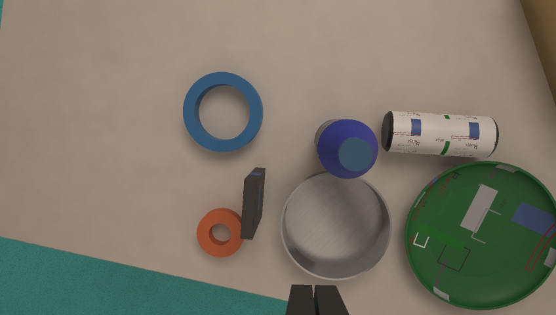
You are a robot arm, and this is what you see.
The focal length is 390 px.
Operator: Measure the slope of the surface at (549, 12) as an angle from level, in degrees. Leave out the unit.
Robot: 90
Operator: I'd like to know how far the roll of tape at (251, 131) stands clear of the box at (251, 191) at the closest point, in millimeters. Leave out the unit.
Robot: 34
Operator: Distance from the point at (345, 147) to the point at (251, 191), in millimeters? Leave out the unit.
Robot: 142
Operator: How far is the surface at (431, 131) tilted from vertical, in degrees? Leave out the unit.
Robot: 82
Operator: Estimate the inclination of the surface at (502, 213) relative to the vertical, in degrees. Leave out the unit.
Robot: 90
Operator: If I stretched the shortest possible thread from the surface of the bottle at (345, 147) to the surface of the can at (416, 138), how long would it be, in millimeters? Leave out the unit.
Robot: 27
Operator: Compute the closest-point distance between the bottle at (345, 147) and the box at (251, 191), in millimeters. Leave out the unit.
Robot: 76
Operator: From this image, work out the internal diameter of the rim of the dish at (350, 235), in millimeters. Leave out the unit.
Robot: 141
